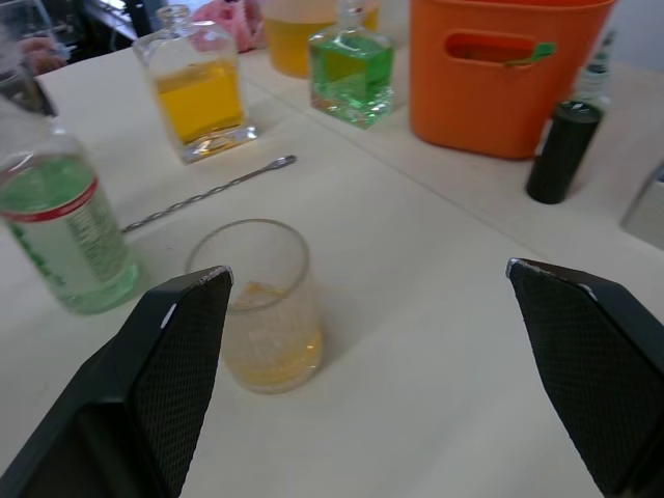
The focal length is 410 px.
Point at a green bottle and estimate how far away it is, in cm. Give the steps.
Pixel: (351, 57)
Edge pixels: (309, 64), (391, 64)
Span in the image = 391 - 309 = 82 px
Actual span ~ 9.7 cm
Distance from the camera = focal length * actual span / span in the image = 410 * 9.7 / 82 = 48.5 cm
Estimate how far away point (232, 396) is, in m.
0.263
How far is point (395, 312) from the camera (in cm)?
30.2
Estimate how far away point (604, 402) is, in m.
0.068
